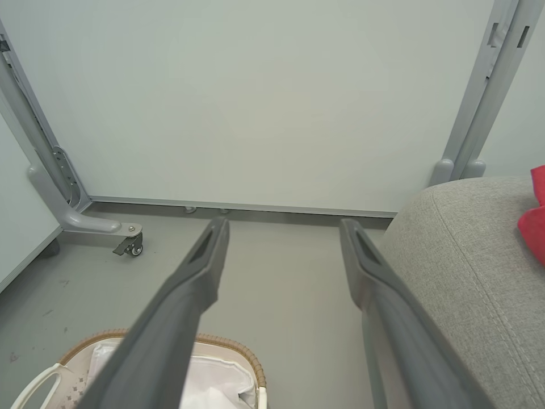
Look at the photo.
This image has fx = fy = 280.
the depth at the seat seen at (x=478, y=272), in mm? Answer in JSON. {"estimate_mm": 258}
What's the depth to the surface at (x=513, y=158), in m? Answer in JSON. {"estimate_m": 0.595}
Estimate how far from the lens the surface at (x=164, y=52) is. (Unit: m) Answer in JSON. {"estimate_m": 0.557}
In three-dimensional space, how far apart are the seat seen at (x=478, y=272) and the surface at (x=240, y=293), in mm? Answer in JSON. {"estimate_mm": 478}
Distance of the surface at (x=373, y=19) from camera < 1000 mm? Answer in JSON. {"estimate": true}
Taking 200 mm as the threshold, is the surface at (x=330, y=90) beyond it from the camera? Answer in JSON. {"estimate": true}
